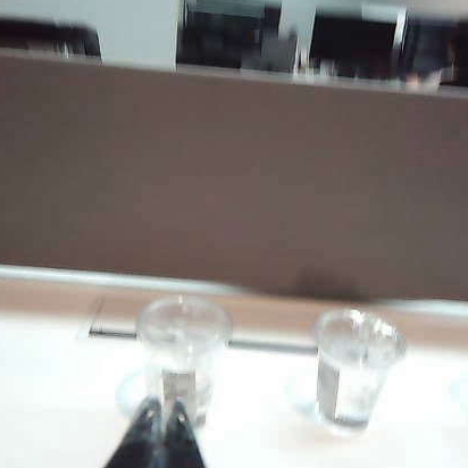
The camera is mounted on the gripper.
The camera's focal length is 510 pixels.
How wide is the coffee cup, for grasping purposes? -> Looks like 0.074m.
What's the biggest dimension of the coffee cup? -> I'd put the coffee cup at 0.124m.
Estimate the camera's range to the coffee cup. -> 0.513m.
